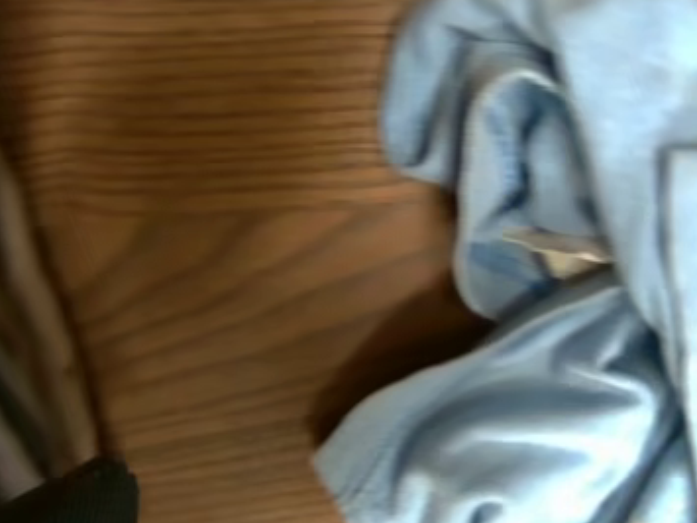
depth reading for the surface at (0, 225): 19.0cm
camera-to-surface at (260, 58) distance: 18.4cm
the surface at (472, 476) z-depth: 19.0cm
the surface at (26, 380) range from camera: 18.5cm
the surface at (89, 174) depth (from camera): 19.6cm
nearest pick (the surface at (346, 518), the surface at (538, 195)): the surface at (538, 195)
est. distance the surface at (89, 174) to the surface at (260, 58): 6.0cm
